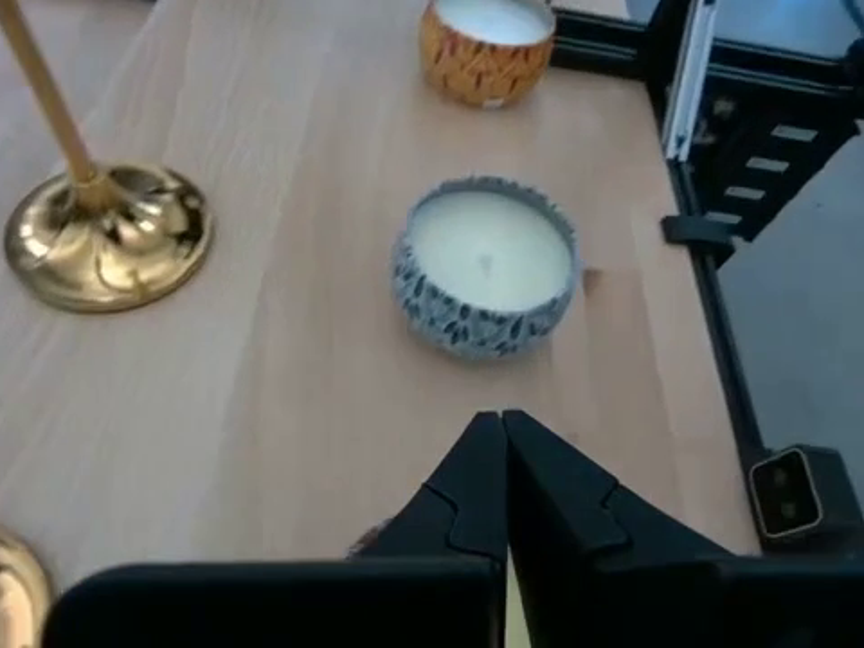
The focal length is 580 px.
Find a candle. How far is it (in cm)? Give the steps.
Location: (485, 261)
Opposite edges: (403, 232), (567, 303)
Size in pixels = √((567 - 403)² + (303 - 232)²) = 179 px
Physical size ≈ 5.7 cm
Distance = focal length · physical size / size in pixels = 580 · 5.7 / 179 = 18.5 cm
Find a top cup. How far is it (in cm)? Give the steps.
Location: (485, 36)
Opposite edges: (422, 54), (549, 54)
Size in pixels = 549 - 422 = 127 px
Physical size ≈ 5.9 cm
Distance = focal length · physical size / size in pixels = 580 · 5.9 / 127 = 26.9 cm
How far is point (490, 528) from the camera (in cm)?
6.4
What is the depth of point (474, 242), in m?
0.198
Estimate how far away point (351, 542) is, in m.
0.166
